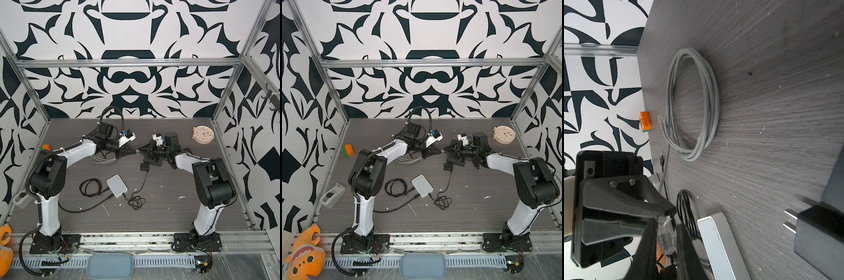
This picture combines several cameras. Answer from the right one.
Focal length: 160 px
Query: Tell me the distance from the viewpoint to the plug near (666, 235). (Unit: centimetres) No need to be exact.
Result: 8 centimetres
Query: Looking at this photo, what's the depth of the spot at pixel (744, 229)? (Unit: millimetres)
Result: 229 millimetres
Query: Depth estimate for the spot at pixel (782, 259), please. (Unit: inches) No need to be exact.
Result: 7 inches
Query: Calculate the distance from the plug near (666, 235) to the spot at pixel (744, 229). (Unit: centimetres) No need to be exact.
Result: 18 centimetres
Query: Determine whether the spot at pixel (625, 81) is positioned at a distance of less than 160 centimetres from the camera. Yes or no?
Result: yes
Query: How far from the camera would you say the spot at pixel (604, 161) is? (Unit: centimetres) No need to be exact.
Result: 15 centimetres
